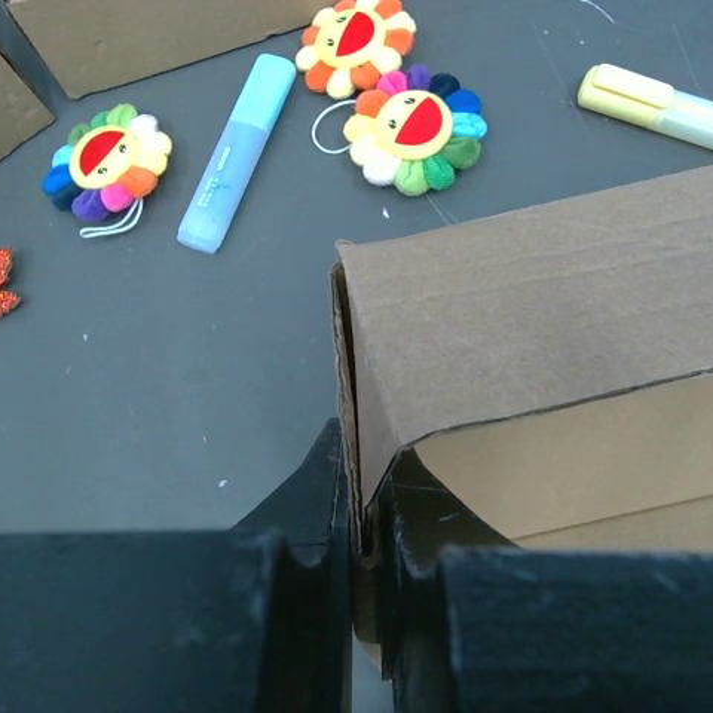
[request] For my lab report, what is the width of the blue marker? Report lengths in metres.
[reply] 0.023 m
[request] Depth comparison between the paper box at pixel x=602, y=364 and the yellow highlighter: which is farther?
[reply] The yellow highlighter
